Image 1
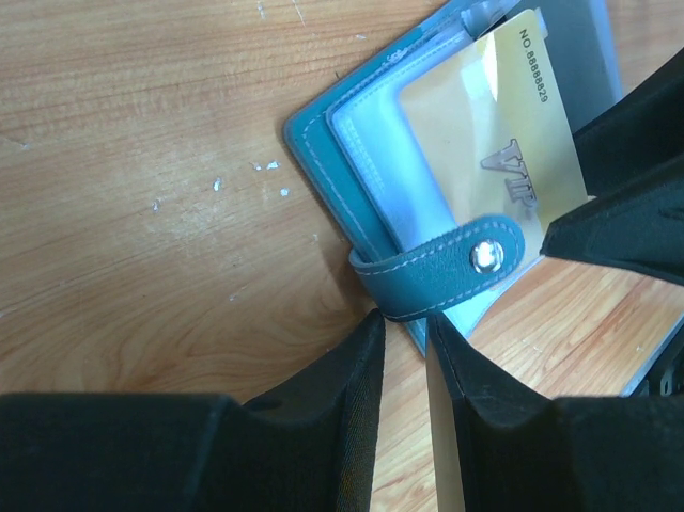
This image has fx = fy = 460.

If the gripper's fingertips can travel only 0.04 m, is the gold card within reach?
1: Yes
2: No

2

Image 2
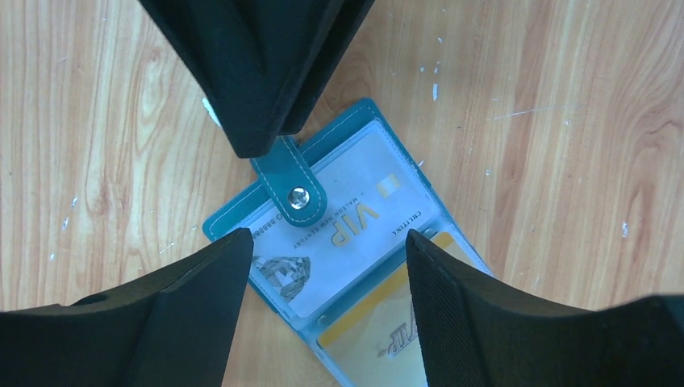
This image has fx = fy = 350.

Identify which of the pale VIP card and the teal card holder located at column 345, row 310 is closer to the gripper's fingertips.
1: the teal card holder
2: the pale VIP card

2

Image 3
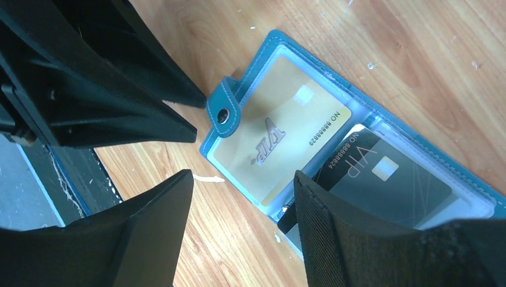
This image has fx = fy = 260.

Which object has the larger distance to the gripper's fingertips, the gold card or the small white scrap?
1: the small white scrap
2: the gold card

1

